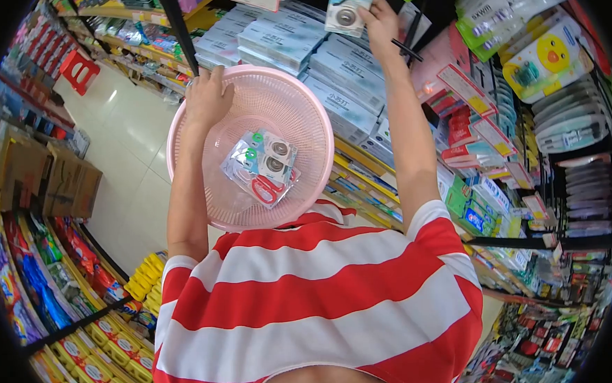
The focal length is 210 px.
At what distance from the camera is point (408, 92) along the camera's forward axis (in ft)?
0.917

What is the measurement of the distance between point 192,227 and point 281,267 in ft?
0.532

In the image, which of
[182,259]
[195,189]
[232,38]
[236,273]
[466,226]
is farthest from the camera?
[466,226]

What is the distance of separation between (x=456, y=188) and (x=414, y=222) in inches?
18.14

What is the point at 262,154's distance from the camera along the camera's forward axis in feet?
1.425

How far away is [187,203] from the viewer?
29.0cm

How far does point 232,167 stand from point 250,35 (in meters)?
0.321

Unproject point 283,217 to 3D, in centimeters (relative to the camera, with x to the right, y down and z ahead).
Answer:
(-4.4, 5.1, 41.4)

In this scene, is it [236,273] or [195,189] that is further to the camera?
[195,189]

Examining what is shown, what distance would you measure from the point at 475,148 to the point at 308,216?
402 mm

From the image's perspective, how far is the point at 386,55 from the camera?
275 mm

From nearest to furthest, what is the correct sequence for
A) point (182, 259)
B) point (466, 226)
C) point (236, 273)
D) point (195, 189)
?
point (236, 273) → point (182, 259) → point (195, 189) → point (466, 226)

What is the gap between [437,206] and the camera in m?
0.244

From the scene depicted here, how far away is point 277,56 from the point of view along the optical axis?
0.422 m

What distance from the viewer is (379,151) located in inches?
21.87

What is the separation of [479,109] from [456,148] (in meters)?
0.236

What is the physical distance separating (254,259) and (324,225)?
128 mm

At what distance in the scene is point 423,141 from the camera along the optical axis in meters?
0.292

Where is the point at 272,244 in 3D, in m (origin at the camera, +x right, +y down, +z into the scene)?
(-0.045, 0.072, 0.283)

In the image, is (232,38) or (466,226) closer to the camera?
(232,38)

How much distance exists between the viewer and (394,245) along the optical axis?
0.261 m

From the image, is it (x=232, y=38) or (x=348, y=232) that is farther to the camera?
(x=232, y=38)

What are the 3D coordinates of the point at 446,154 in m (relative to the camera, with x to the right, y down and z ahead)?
(0.357, -0.092, 0.454)
